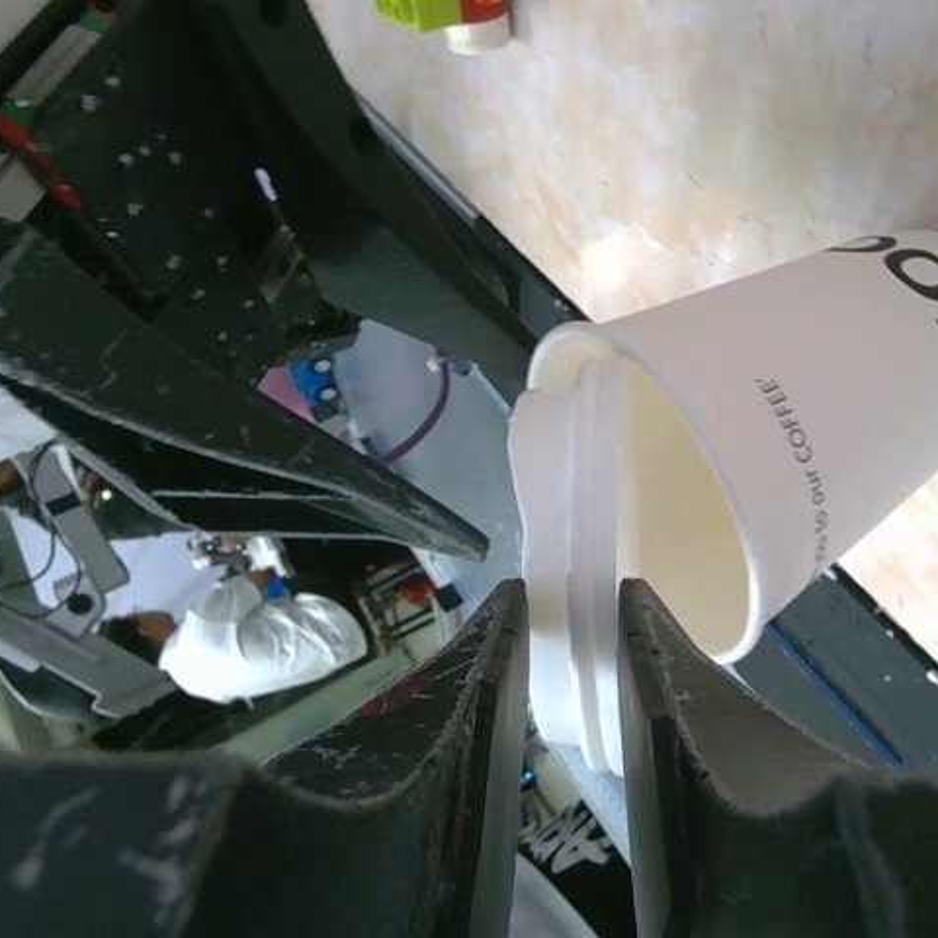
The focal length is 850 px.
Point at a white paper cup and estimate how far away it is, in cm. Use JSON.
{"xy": [800, 385], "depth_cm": 17.5}
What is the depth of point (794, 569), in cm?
17.2
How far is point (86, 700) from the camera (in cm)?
69.9
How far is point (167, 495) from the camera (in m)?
0.196
